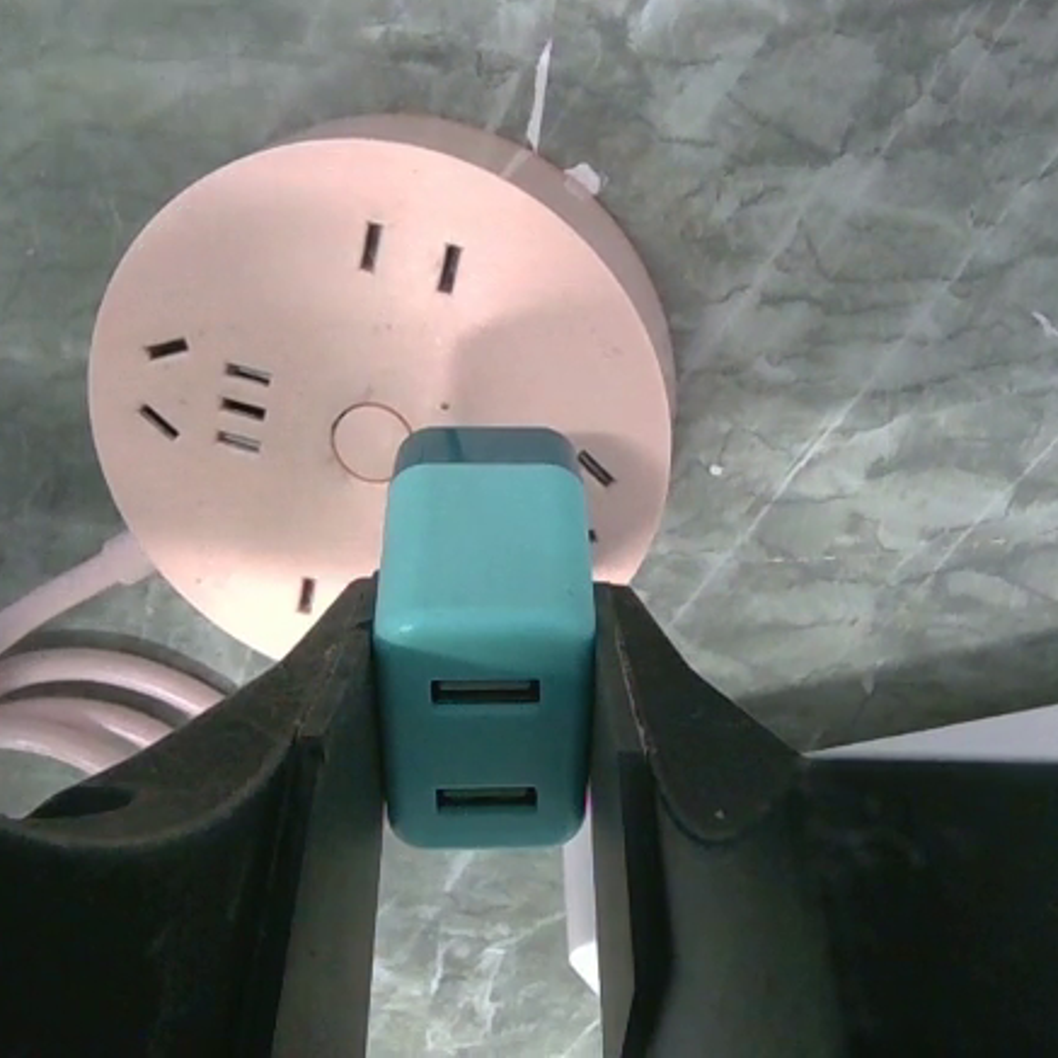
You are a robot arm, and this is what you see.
If the robot must leave behind whichever item appears nearer the bottom of the photo, which of the round pink socket hub or the teal plug does it take?
(A) the round pink socket hub
(B) the teal plug
Answer: A
If you cropped rows off the top of the photo one at a time, which of the round pink socket hub or the teal plug would disappear first?
(A) the round pink socket hub
(B) the teal plug
Answer: A
